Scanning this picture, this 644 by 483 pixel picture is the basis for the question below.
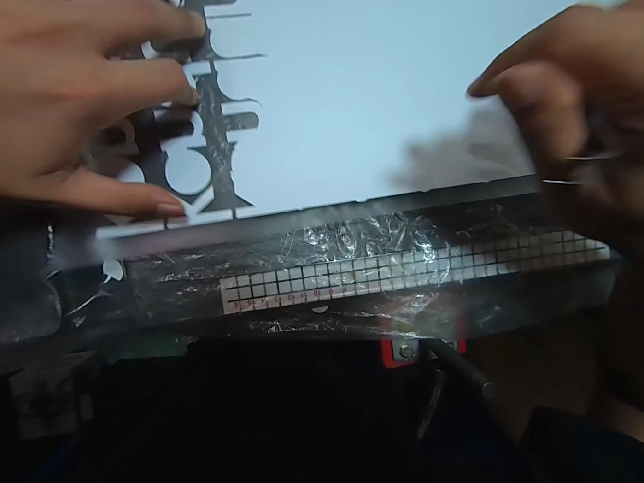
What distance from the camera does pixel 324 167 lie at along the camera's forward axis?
20.3cm

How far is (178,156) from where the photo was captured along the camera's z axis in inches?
7.73

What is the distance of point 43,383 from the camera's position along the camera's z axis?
885 millimetres

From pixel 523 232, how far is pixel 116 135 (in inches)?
12.43

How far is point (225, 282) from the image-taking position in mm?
206

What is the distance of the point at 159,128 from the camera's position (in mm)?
194

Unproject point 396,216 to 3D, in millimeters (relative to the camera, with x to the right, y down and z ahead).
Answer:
(59, -19, 215)

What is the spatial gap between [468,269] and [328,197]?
131 millimetres

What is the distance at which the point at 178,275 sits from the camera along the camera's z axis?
0.663 ft

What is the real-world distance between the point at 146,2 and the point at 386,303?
250 mm

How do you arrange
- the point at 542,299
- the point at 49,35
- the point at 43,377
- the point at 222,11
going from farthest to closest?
the point at 43,377 → the point at 542,299 → the point at 222,11 → the point at 49,35

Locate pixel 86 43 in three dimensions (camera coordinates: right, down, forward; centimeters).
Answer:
(-10.5, -8.9, 12.2)

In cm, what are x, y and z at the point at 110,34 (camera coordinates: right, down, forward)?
(-10.0, -9.8, 12.9)

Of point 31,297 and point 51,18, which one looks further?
point 31,297

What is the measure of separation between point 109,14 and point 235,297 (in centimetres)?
17.3

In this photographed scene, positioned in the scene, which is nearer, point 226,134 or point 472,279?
point 226,134

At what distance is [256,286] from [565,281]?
0.909 feet

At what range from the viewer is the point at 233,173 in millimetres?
199

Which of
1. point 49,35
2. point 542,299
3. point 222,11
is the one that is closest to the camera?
point 49,35

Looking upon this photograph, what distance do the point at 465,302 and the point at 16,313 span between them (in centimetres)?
35.2

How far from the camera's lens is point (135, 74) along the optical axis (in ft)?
0.438

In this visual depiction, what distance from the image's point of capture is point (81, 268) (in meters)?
0.208

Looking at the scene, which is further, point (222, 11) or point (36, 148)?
point (222, 11)
